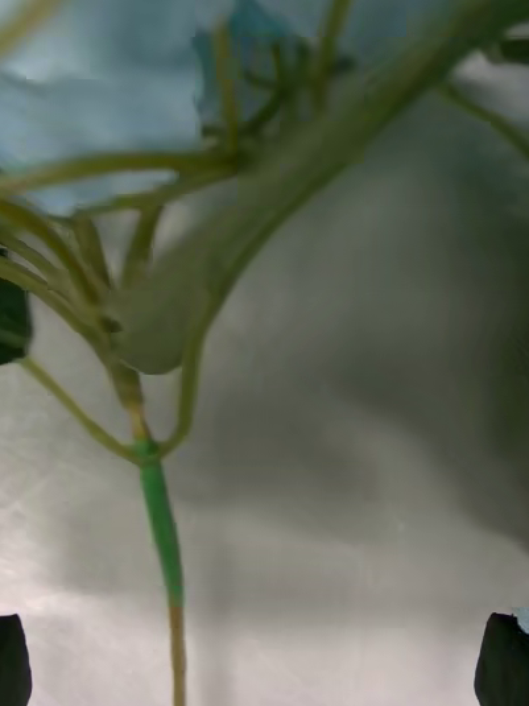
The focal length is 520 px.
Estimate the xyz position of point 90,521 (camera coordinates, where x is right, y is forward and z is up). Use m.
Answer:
(-0.042, 0.122, -0.041)

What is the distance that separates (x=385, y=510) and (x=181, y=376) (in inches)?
2.38

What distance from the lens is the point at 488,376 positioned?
0.414 ft

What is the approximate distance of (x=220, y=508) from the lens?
125 millimetres

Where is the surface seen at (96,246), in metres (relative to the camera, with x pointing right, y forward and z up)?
(-0.037, 0.113, 0.023)

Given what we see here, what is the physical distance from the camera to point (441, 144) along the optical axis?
0.119 m

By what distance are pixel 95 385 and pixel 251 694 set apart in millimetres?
90

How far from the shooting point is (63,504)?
121 millimetres

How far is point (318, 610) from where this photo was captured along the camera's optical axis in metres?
0.130

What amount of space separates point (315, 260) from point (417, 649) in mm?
105

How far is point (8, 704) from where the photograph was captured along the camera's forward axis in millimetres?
91

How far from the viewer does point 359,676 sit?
133mm

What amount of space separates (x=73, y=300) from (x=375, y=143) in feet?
0.249

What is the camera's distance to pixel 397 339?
0.123m

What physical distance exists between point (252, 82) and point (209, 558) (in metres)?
0.109

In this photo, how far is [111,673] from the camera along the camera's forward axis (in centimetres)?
12.7

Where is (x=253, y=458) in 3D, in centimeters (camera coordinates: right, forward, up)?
(-0.3, 12.4, -2.6)
